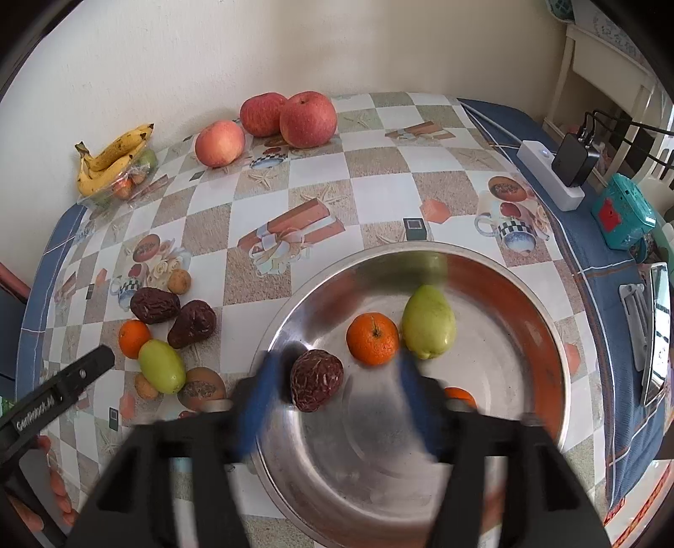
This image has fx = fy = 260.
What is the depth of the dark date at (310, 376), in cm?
17.0
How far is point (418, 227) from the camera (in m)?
0.227
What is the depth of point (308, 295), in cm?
17.8
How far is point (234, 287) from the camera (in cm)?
22.5
